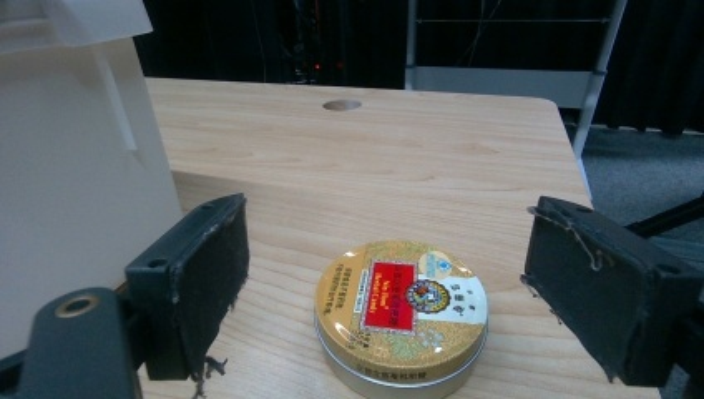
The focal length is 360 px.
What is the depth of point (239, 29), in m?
1.800
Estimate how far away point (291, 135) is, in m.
0.378
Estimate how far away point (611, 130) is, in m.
1.973
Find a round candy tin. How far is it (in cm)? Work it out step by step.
Pixel: (402, 310)
Opposite edges: (316, 320), (487, 320)
Size in pixels = 487 − 316 = 171 px
True size ≈ 6.5 cm
Depth = focal length × true size / size in pixels = 360 × 6.5 / 171 = 13.7 cm
